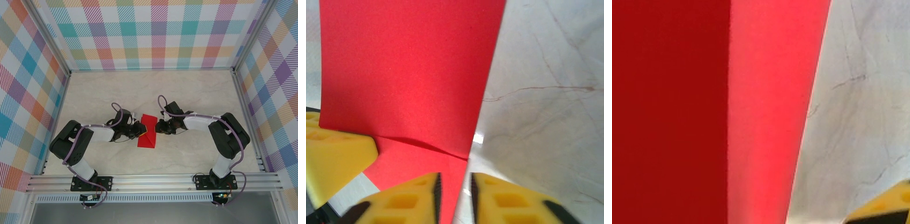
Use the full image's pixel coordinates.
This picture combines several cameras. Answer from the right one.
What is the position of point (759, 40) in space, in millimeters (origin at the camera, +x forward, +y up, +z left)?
(116, 17, 1)

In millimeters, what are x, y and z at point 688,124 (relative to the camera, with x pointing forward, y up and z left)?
(92, -3, 15)

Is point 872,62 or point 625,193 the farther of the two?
point 872,62

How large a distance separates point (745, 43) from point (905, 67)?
122mm

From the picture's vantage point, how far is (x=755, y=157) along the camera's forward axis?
0.401 feet

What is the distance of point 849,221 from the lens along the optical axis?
0.473ft

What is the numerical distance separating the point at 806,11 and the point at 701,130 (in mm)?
58

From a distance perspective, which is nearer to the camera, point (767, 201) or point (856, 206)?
point (767, 201)

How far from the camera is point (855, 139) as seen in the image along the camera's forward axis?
0.179 m

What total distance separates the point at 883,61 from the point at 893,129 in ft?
0.125

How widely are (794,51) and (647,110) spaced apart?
0.059 metres

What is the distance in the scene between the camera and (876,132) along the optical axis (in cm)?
19.6

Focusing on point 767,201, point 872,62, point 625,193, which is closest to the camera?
point 625,193

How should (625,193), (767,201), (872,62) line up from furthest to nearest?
1. (872,62)
2. (767,201)
3. (625,193)

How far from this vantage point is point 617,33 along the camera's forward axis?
7.9cm

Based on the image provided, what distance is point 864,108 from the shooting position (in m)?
0.182

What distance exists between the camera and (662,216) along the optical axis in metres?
0.090

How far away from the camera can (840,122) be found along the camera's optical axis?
0.166 meters

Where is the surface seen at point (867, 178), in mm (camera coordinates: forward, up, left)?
(195, -29, -46)

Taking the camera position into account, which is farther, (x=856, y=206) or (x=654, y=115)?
(x=856, y=206)

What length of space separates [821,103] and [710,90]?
0.215 ft

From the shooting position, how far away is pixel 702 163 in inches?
3.75

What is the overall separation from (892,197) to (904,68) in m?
0.075
